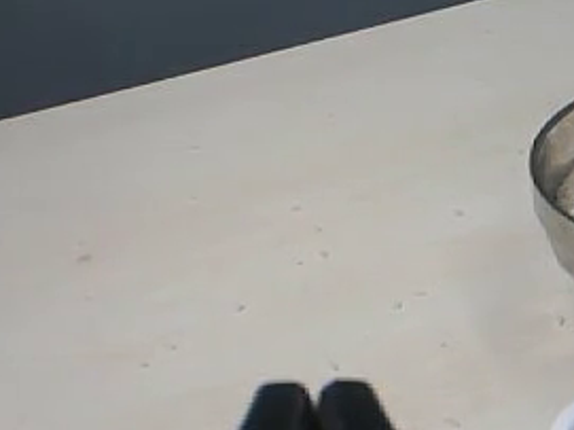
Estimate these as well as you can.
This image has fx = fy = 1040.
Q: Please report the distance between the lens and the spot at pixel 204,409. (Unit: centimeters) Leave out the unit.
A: 41.9
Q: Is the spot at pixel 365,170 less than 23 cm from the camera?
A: No.
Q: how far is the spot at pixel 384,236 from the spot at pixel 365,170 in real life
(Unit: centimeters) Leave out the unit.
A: 6.5
